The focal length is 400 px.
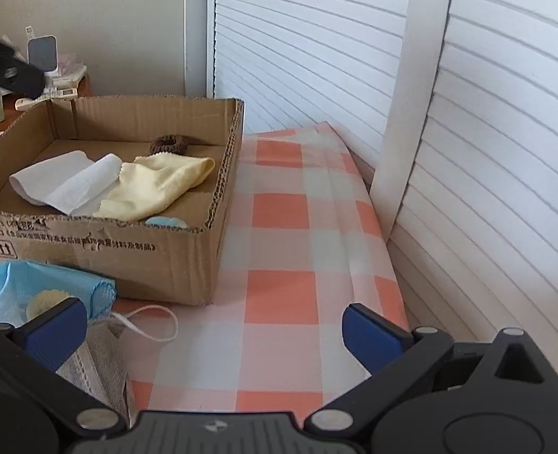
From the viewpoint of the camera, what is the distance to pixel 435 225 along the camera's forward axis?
14.64 inches

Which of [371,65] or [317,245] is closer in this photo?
[317,245]

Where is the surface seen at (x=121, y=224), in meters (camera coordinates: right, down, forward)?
(-0.098, -0.001, 0.237)

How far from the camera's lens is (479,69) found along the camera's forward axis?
0.915 feet

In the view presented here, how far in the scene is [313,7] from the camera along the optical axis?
0.528 metres

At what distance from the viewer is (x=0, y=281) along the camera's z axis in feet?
0.709

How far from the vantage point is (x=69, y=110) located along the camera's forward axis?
428mm

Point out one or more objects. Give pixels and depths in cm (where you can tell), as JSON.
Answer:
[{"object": "white cloth", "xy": [64, 180], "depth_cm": 35.5}, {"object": "grey face mask", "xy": [102, 364], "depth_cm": 21.6}, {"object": "blue cap", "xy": [32, 289], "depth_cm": 23.3}, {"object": "open cardboard box", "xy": [80, 247], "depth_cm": 24.9}, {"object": "brown hair tie", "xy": [171, 144]}, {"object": "pale yellow cloth", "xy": [158, 180], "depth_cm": 36.1}]

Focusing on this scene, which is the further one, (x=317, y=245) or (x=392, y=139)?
(x=392, y=139)

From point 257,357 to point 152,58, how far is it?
3.110 feet

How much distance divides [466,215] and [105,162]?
0.352m

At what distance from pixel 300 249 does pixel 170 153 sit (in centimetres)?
18.4

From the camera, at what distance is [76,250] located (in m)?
0.251

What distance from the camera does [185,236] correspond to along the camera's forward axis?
0.243 m

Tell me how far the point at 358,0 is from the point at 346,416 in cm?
49.6

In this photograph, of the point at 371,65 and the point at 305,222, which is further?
the point at 371,65

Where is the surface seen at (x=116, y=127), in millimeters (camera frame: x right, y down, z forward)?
(-198, -122, 449)

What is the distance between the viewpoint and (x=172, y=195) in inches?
13.95
